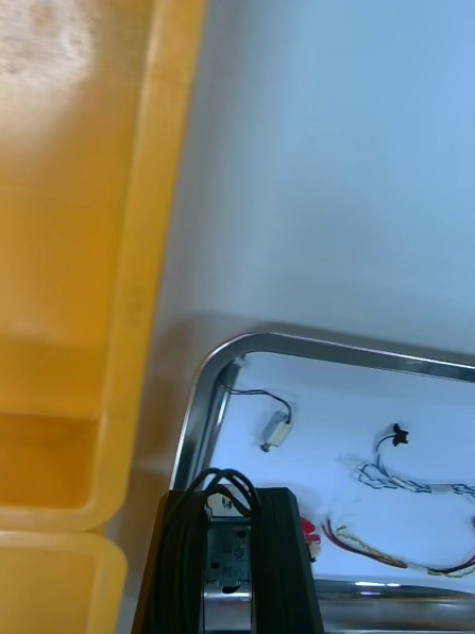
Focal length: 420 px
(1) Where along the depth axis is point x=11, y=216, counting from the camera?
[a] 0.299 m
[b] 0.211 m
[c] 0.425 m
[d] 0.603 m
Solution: b
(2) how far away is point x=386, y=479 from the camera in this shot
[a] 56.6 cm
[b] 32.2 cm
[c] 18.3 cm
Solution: b
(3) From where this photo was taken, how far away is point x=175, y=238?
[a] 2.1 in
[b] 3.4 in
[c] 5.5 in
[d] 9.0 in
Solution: d
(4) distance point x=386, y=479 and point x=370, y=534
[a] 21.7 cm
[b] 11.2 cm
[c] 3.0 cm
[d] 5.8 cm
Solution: d
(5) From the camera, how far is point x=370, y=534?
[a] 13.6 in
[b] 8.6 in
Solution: a
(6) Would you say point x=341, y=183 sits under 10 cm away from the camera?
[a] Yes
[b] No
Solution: b
